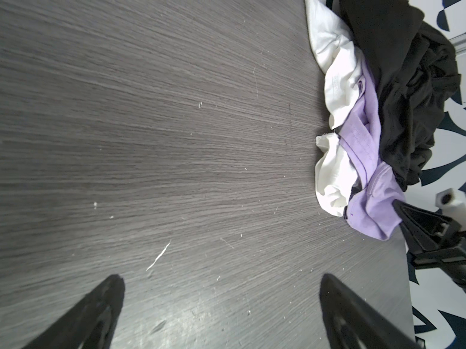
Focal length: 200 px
1. Were the photo reflected across its vertical midline, where would the lilac cloth seen at 372,216 end up, left or right?
left
2. Should someone behind the camera, looking the same way, grab the black garment seen at 410,55 with their right or left hand if they want to reach across their body?
left
3. Mirror this picture across its horizontal midline: is the black garment seen at 410,55 now right or left of centre?
right
